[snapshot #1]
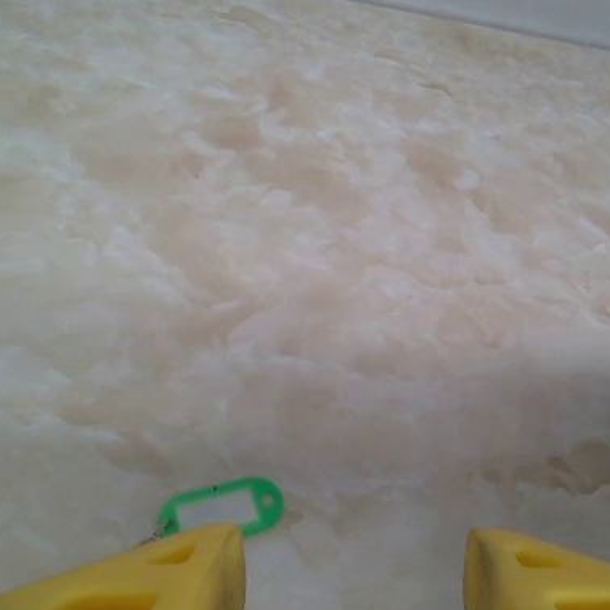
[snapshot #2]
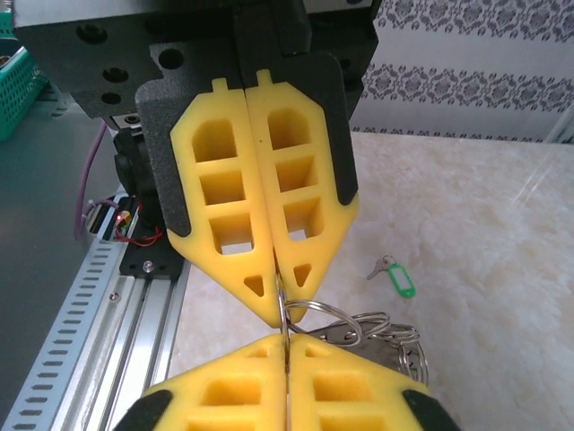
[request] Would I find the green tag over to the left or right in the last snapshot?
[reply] right
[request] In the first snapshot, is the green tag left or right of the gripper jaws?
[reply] left
